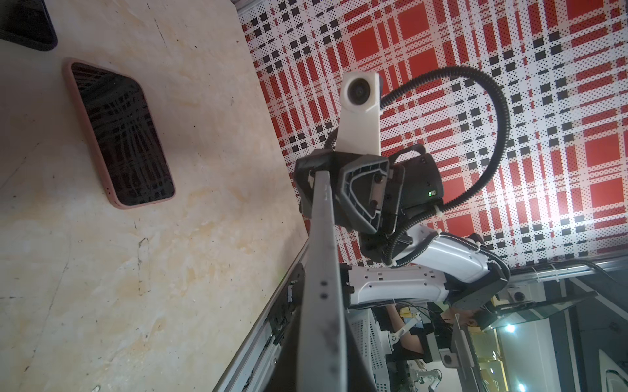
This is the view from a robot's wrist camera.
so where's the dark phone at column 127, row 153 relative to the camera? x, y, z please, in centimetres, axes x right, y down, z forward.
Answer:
-21.7, -4.4, 25.1
